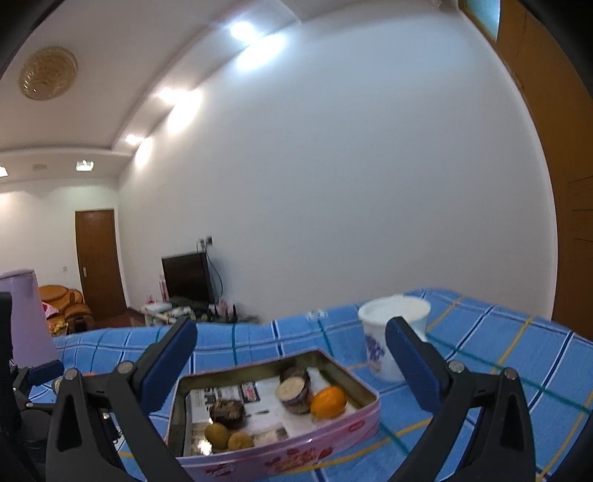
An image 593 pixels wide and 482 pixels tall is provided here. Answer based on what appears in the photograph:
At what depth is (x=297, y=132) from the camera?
131.9cm

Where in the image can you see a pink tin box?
(297, 454)

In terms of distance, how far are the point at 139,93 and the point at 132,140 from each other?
1.06m

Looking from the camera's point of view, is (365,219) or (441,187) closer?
(441,187)

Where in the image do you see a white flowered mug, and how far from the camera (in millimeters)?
(375, 345), 254 millimeters

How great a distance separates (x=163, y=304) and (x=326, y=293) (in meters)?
1.76

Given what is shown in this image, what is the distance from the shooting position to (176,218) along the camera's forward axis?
2.18 meters

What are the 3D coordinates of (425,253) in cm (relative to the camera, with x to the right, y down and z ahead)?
(68.5, -0.4, 100.0)

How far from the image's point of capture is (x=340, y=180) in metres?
1.21

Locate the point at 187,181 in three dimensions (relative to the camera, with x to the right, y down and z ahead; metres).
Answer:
(-1.008, -0.719, 2.013)

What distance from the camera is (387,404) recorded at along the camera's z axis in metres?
0.20

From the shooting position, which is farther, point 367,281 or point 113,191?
point 113,191

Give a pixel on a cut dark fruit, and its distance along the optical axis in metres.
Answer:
[295,393], 0.211 metres

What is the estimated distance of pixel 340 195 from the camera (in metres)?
1.22

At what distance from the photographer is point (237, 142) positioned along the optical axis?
63.36 inches

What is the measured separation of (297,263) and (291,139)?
31.78 inches

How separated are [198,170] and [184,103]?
1.06 meters

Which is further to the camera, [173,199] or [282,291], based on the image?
[173,199]

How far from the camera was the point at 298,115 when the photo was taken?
1.29 m

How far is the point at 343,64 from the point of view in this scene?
1.06 m
